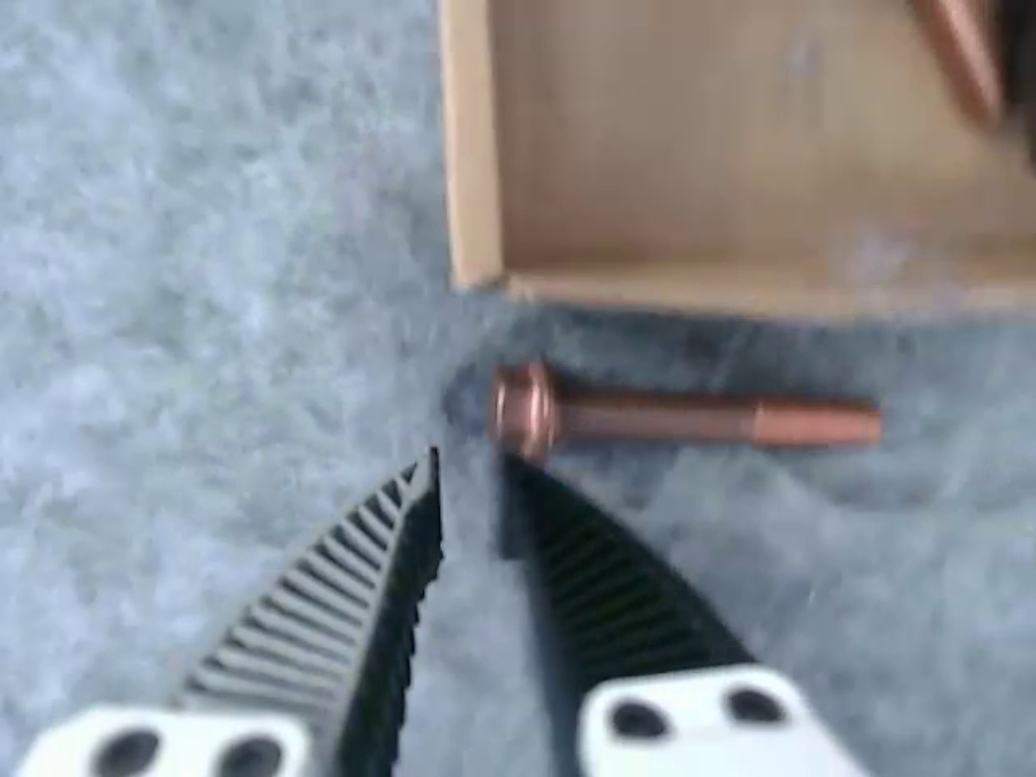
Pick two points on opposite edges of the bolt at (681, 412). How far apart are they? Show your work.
Real span ≈ 6.9 cm
Opposite edges: (494, 412), (879, 412)
Apparent span = 879 - 494 = 385 px
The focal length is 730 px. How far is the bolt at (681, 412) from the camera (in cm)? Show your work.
Depth = focal length × real span / apparent span = 730 × 6.9 / 385 = 13.1 cm
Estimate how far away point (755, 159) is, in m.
0.121
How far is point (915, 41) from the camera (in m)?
0.119
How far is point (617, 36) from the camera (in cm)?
11.6
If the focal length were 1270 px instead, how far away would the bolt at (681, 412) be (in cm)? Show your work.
Depth = focal length × real span / apparent span = 1270 × 6.9 / 385 = 22.8 cm
